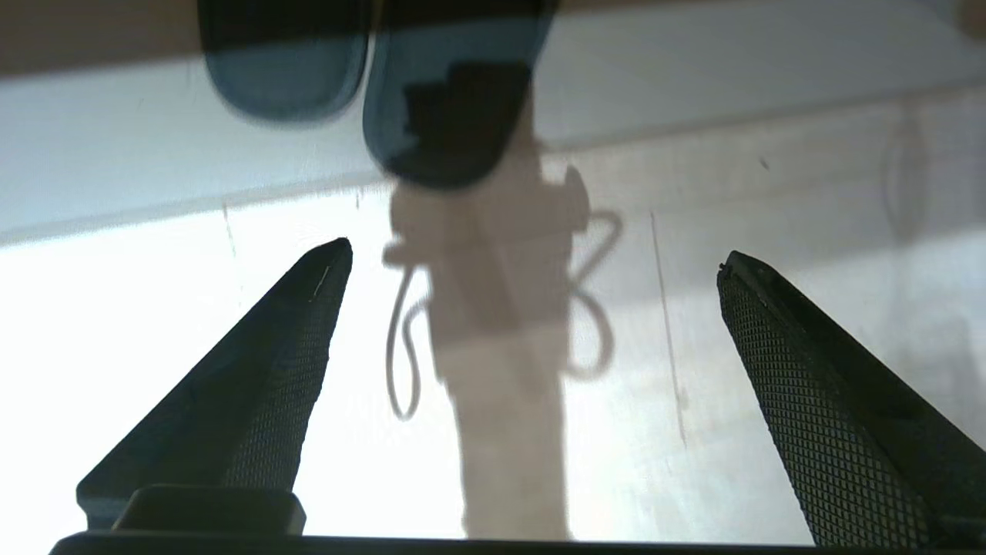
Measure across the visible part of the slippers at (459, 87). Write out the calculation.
Real size ≈ 8.7 cm
Edges: (371, 69), (525, 101)
Apparent size = √((525 − 371)² + (101 − 69)²) = 157 px
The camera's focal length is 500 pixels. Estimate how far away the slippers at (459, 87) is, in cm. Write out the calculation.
Depth = focal length × real size / apparent size = 500 × 8.7 / 157 = 27.7 cm
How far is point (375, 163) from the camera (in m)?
0.285
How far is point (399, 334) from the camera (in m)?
0.374
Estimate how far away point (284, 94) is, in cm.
26.8
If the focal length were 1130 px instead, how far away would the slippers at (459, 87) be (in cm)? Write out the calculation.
Depth = focal length × real size / apparent size = 1130 × 8.7 / 157 = 62.6 cm
